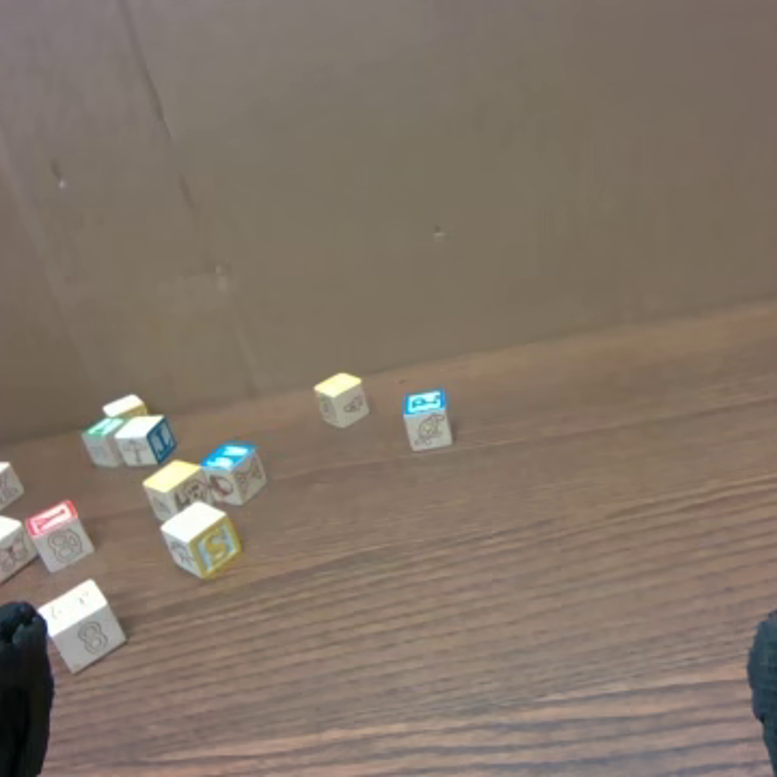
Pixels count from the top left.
How far do I need to slide sideways to line up with the numbered cube at 199,538?
Answer: Taken left-right from the claw, the numbered cube at 199,538 is located 5.1 inches to the left.
Determine the axial distance between the fingertips and the numbered cube at 199,538.
Answer: Projected onto the approach axis, the distance from the fingertips to the numbered cube at 199,538 comes to 10.3 inches.
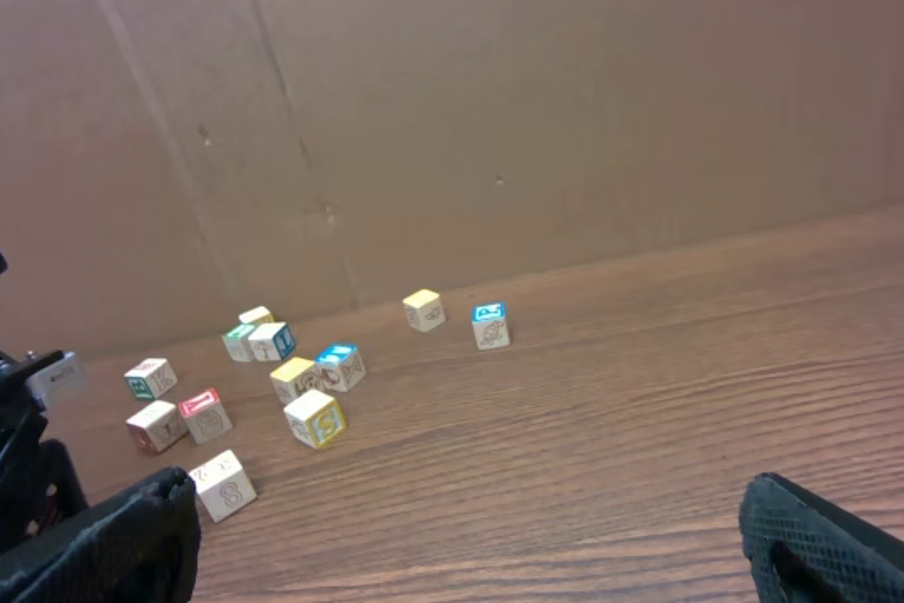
How far do I need to slide sideways to line up with the letter cube at 340,365?
Answer: Taken left-right from the claw, the letter cube at 340,365 is located 5.0 inches to the left.
Determine the axial distance between the fingertips and the letter cube at 340,365.
Answer: Projected onto the approach axis, the distance from the fingertips to the letter cube at 340,365 comes to 13.1 inches.
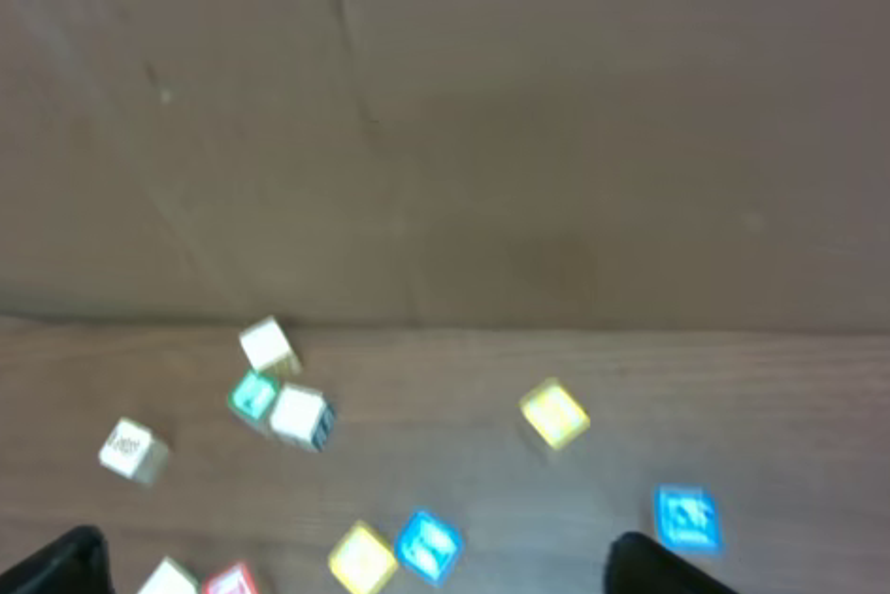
How far do I need to slide sideways to line up with the numbered cube at 134,453?
Answer: Taken left-right from the claw, the numbered cube at 134,453 is located 6.5 inches to the left.
Determine the axial distance between the fingertips and the numbered cube at 134,453.
Answer: Projected onto the approach axis, the distance from the fingertips to the numbered cube at 134,453 comes to 10.8 inches.
